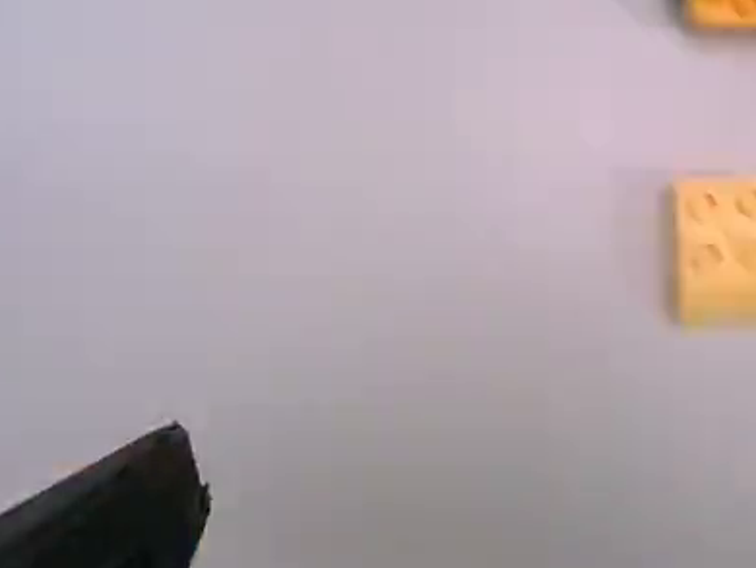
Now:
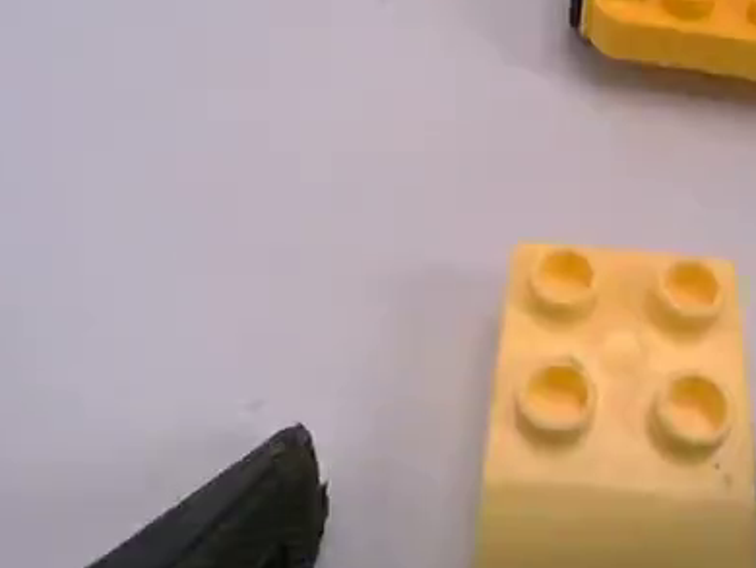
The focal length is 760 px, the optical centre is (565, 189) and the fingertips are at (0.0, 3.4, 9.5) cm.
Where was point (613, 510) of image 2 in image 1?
[734, 293]
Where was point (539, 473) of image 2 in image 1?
[703, 283]
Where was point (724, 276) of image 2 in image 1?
out of view
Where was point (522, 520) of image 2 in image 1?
[700, 297]
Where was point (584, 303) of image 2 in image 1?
[712, 212]
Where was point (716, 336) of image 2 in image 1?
out of view
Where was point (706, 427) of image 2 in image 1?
out of view
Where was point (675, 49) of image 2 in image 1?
[739, 25]
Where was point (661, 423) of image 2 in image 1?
[747, 259]
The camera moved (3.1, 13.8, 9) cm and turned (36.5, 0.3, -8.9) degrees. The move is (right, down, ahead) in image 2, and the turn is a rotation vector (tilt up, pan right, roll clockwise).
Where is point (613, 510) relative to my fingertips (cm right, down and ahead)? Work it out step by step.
Same point in image 1: (734, 293)
Lens distortion: small
Without the rotation = (734, 293) rotated by (-36.5, -0.3, 8.9) degrees = (722, 970)
Shift in y = 970 - 510 = 460 px
Pixels from centre = 970 - 189 = 781 px
Depth = (focal length × move down - pixels from centre × move ahead) / shift = (760 × 13.8 - 781 × 9) / 460 = (10488 - 7029) / 460 = 3459 / 460 = 7.5 cm
Right of the camera = (x - centre x) × depth / focal length = (613 - 565) × 7.5 / 760 = 0.5 cm
Down from the camera = (y - centre y) × depth / focal length = (510 - 189) × 7.5 / 760 = 3.2 cm
Offset = (right, down, depth) - fingertips = (0.5, 3.2, 7.5) - (0.0, 3.4, 9.5) = (0.5, -0.2, -2.0) cm
Between the fingers? maybe
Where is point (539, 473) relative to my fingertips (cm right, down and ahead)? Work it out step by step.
Same point in image 1: (703, 283)
Lens distortion: small
Without the rotation = (703, 283) rotated by (-36.5, -0.3, 8.9) degrees = (680, 942)
Shift in y = 942 - 473 = 469 px
Pixels from centre = 942 - 189 = 753 px
Depth = (focal length × move down - pixels from centre × move ahead) / shift = (760 × 13.8 - 753 × 9) / 469 = (10488 - 6777) / 469 = 3711 / 469 = 7.9 cm
Right of the camera = (x - centre x) × depth / focal length = (539 - 565) × 7.9 / 760 = -0.3 cm
Down from the camera = (y - centre y) × depth / focal length = (473 - 189) × 7.9 / 760 = 3.0 cm
Offset = (right, down, depth) - fingertips = (-0.3, 3.0, 7.9) - (0.0, 3.4, 9.5) = (-0.3, -0.4, -1.6) cm
Between the fingers? maybe
